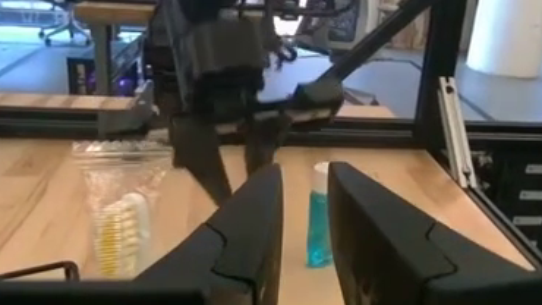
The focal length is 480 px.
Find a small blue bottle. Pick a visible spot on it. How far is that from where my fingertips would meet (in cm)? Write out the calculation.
Where the fingertips would meet: pixel (309, 181), depth ~ 11.0 cm
Small blue bottle: pixel (315, 228), depth ~ 40.4 cm
Ahead = object depth - fingertip depth = 40.4 - 11.0 = 29.4 cm
Right of the fingertips ~ 3.3 cm
Down from the fingertips ~ 9.1 cm
Straight-line distance = sqrt(ahead**2 + right**2 + down**2) = sqrt(29.4**2 + 3.3**2 + 9.1**2) = 31.0 cm
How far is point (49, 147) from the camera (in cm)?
61.3
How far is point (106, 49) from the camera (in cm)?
191.9
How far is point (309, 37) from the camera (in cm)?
293.3
